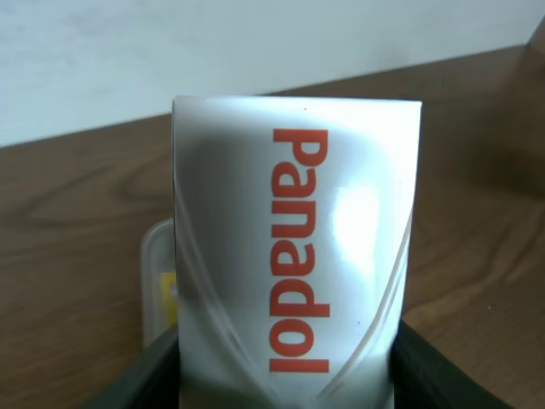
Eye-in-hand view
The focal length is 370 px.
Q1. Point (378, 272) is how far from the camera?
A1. Around 7.1 centimeters

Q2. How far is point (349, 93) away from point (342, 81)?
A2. Around 3.0 centimeters

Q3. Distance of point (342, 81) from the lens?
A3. Around 53.8 centimeters

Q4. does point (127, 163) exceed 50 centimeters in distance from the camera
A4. Nope

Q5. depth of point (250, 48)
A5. Around 42.7 centimeters

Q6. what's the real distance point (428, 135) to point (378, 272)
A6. Around 46.2 centimeters

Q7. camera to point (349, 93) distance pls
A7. Around 52.1 centimeters

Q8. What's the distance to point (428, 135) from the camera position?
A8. Around 48.1 centimeters

